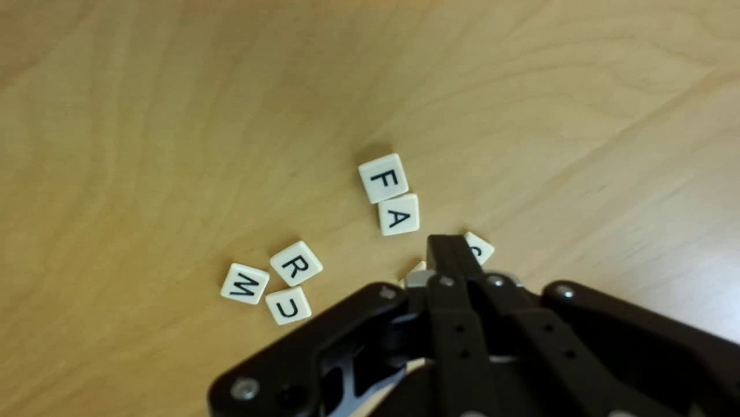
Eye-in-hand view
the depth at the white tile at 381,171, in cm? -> Around 18.5 cm.
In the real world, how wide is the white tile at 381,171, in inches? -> Probably around 0.7 in.
